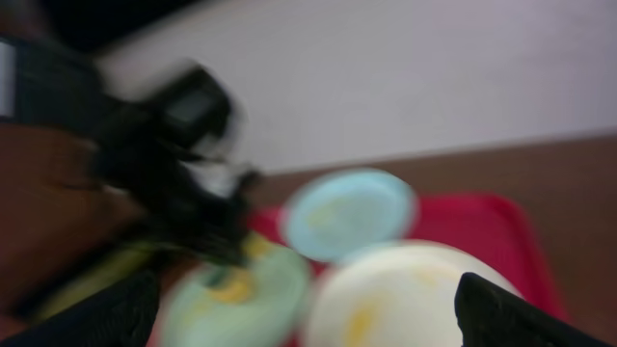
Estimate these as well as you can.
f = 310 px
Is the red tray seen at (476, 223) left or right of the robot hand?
Right

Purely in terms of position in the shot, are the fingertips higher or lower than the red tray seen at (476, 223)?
Lower

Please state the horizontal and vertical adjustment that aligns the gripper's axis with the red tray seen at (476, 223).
Right 201 millimetres, down 137 millimetres

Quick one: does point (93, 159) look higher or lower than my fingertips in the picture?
Higher

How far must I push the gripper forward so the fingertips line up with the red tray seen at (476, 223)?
240 millimetres

